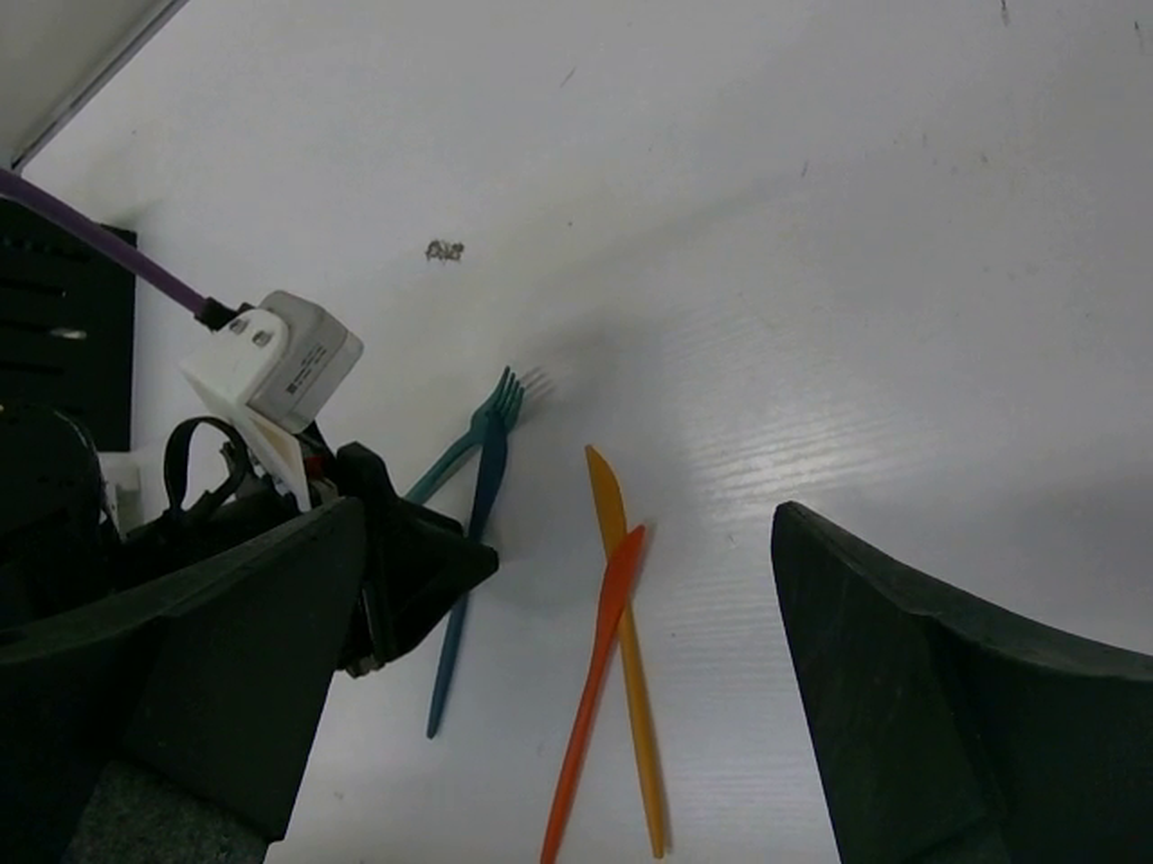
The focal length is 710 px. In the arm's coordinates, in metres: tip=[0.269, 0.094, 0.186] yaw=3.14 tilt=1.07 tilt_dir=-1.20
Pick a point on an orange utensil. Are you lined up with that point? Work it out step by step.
Orange utensil: at (626, 558)
Going straight down, the gripper lands at: (810, 502)
Error right in the picture ≈ -0.085 m
Error up in the picture ≈ -0.027 m
Picture right, in the arm's axes = (cos(yaw), sin(yaw)) = (cos(3.14), sin(3.14)) = (-1.000, 0.002)
Picture up, in the arm's axes = (-sin(yaw), cos(yaw)) = (-0.002, -1.000)
Move = error right · picture right + error up · picture up = -0.085 · (-1.000, 0.002) + (-0.027) · (-0.002, -1.000) = (0.085, 0.027) m
New position = tip + move = (0.269, 0.094) + (0.085, 0.027) = (0.354, 0.121) m
Length of the move = √(0.085² + 0.027²) = 0.089 m
Lined up (within 0.02 m)? 0.089 ≥ 0.02, so no
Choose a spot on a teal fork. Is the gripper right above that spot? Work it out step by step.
Teal fork: at (507, 400)
Going straight down, the gripper lands at: (810, 502)
Error right in the picture ≈ -0.155 m
Error up in the picture ≈ 0.051 m
Picture right, in the arm's axes = (cos(yaw), sin(yaw)) = (cos(3.14), sin(3.14)) = (-1.000, 0.002)
Picture up, in the arm's axes = (-sin(yaw), cos(yaw)) = (-0.002, -1.000)
Move = error right · picture right + error up · picture up = -0.155 · (-1.000, 0.002) + 0.051 · (-0.002, -1.000) = (0.155, -0.051) m
New position = tip + move = (0.269, 0.094) + (0.155, -0.051) = (0.424, 0.043) m
Length of the move = √(0.155² + (-0.051)²) = 0.163 m
Lined up (within 0.02 m)? 0.163 ≥ 0.02, so no
